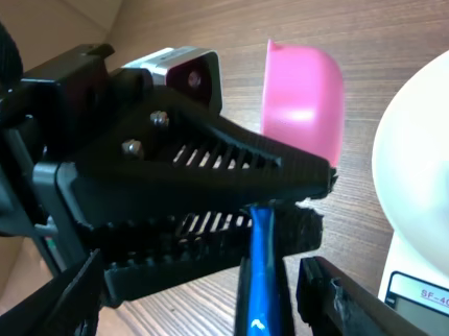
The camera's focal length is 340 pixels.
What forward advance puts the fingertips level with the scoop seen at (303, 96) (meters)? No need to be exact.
0.05 m
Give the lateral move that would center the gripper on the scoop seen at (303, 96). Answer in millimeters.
Right by 37 mm
